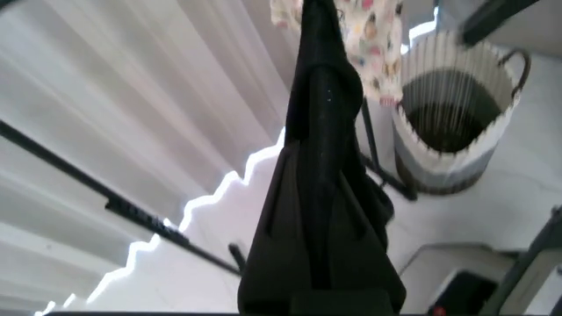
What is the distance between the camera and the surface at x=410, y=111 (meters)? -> 1.21
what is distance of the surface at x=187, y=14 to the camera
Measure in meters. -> 1.07
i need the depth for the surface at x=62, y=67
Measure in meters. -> 0.95
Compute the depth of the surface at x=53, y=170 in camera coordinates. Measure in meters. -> 1.11
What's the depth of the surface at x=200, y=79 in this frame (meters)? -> 1.25
